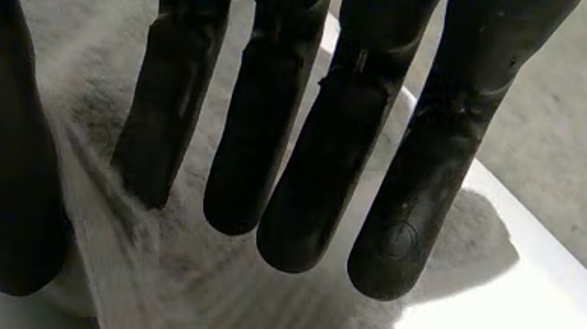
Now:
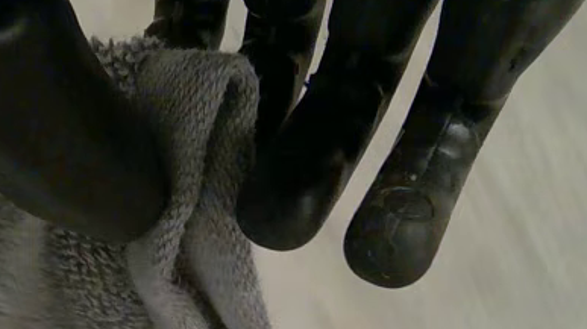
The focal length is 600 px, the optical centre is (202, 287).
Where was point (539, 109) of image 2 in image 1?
out of view
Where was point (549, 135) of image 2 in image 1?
out of view
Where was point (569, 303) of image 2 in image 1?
out of view
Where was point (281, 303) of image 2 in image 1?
out of view
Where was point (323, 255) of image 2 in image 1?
out of view
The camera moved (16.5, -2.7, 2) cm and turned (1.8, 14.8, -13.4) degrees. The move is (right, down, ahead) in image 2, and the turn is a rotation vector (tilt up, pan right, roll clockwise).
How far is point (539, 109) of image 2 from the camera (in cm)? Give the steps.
Match in image 1: out of view, so can't triangulate
Estimated depth ≈ 50.5 cm
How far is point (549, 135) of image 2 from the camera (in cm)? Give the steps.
Match in image 1: out of view, so can't triangulate
Estimated depth ≈ 50.6 cm
